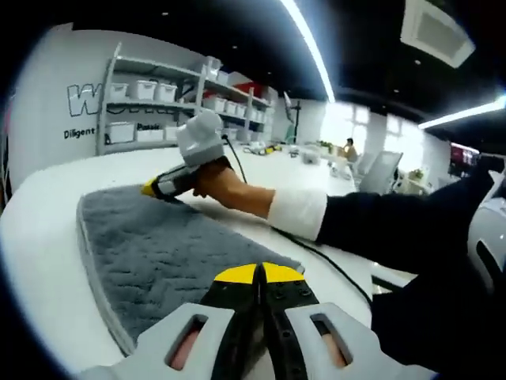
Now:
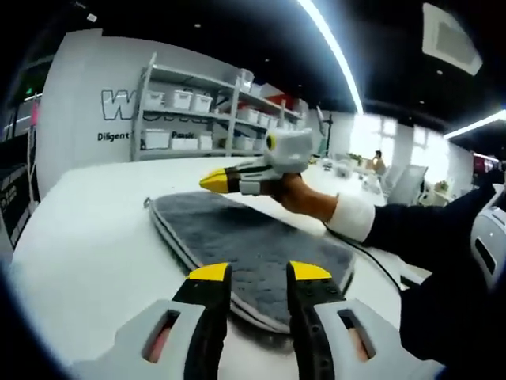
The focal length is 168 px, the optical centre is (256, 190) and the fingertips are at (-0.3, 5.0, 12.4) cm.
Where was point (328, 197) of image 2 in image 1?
[261, 191]
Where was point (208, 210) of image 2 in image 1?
[131, 208]
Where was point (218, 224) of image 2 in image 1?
[137, 223]
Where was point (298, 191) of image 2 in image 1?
[221, 186]
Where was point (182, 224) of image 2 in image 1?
[97, 223]
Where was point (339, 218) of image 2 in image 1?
[279, 213]
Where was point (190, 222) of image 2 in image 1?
[107, 222]
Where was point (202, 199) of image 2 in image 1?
[131, 194]
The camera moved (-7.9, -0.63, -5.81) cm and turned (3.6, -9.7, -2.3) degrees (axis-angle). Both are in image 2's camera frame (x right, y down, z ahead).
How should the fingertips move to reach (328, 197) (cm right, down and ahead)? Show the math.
Match in image 1: (261, 191)
Lens distortion: too large to triangulate
Depth ≈ 30.3 cm
Right of the camera ≈ 14.0 cm
Down from the camera ≈ 1.4 cm
From the fingertips = (right, down, depth) - fingertips = (14.0, 1.4, 30.3) - (-0.3, 5.0, 12.4) = (14.3, -3.6, 17.9) cm
Between the fingers? no
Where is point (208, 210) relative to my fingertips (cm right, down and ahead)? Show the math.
Match in image 1: (131, 208)
Lens distortion: too large to triangulate
Depth ≈ 29.6 cm
Right of the camera ≈ -8.7 cm
Down from the camera ≈ 3.8 cm
From the fingertips = (right, down, depth) - fingertips = (-8.7, 3.8, 29.6) - (-0.3, 5.0, 12.4) = (-8.4, -1.2, 17.2) cm
Between the fingers? no
